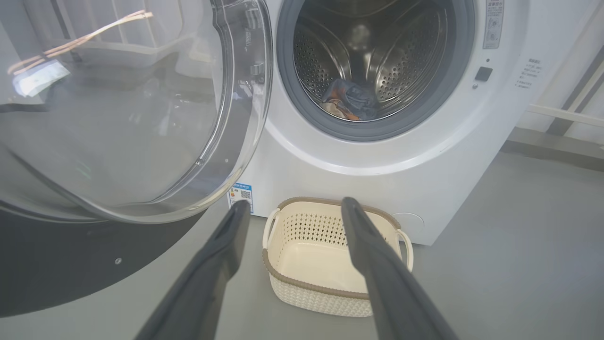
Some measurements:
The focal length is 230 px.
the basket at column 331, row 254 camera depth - 0.547 meters
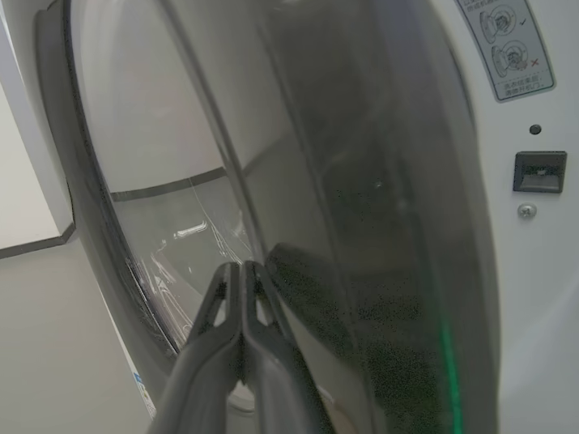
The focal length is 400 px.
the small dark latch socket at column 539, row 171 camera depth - 0.185 meters
